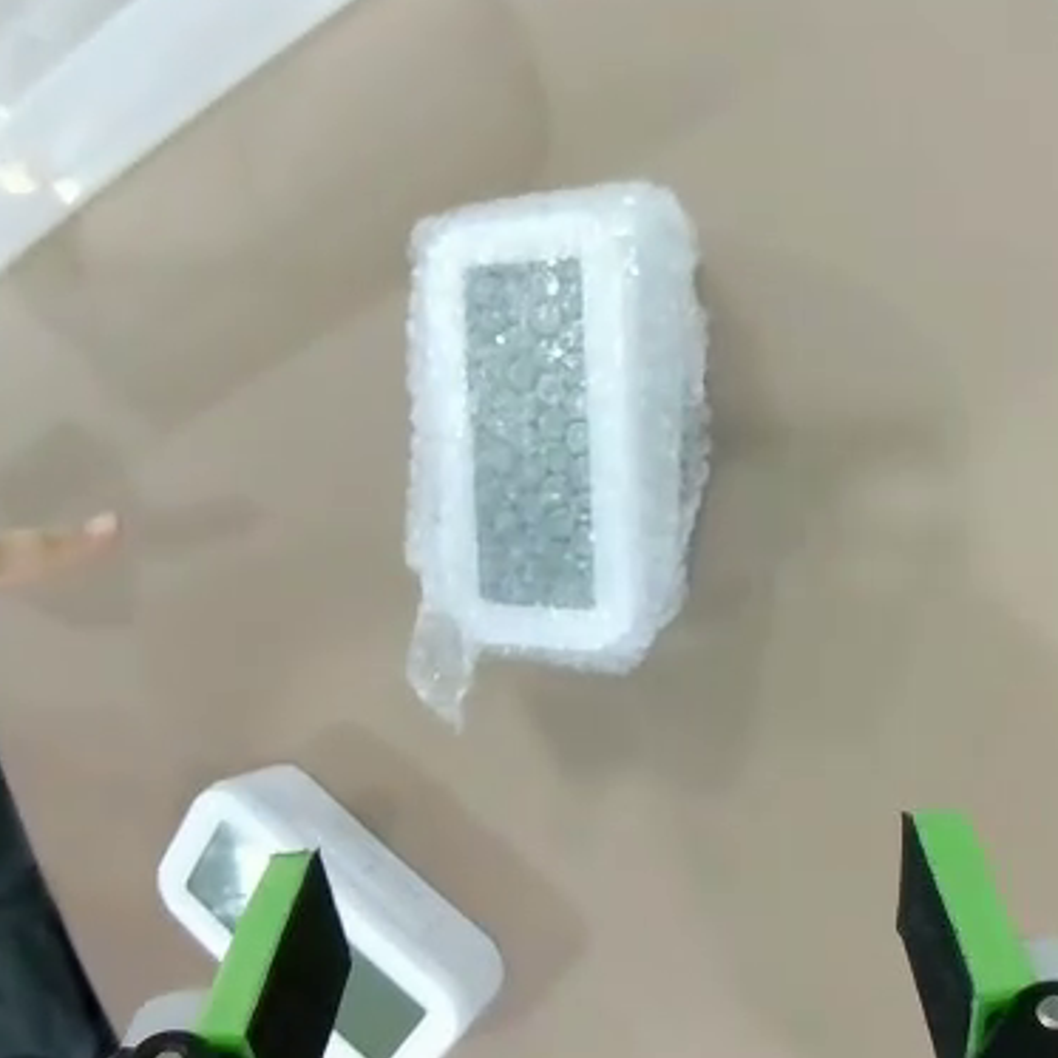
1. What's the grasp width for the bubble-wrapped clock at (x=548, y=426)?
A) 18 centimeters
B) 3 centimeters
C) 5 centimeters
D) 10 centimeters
D) 10 centimeters
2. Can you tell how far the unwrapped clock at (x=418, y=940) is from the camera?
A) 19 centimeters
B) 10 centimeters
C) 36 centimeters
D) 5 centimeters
C) 36 centimeters
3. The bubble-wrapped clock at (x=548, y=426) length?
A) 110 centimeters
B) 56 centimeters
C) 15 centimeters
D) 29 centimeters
C) 15 centimeters
